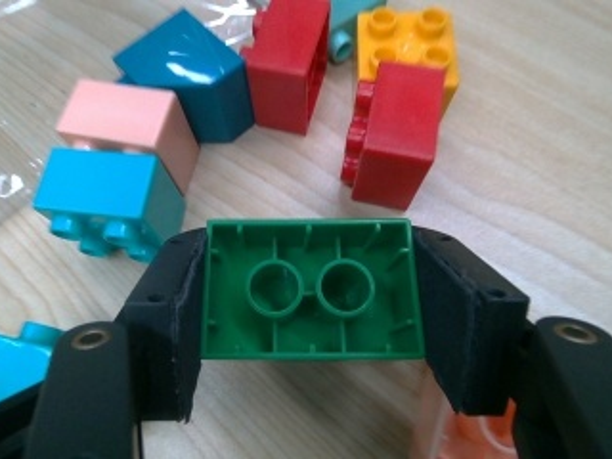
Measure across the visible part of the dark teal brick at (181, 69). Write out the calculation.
Actual span ≈ 4.3 cm
Endpoints: (144, 37), (248, 127)
Span in pixels = √((248 - 144)² + (127 - 37)²) = 138 px
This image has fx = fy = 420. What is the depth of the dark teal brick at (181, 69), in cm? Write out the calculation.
Distance from the camera = focal length × actual span / span in pixels = 420 × 4.3 / 138 = 13.1 cm
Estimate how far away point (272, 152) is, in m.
0.148
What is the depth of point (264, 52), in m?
0.124
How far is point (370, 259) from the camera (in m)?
0.088
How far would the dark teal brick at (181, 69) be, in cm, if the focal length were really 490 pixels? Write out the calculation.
Distance from the camera = focal length × actual span / span in pixels = 490 × 4.3 / 138 = 15.3 cm
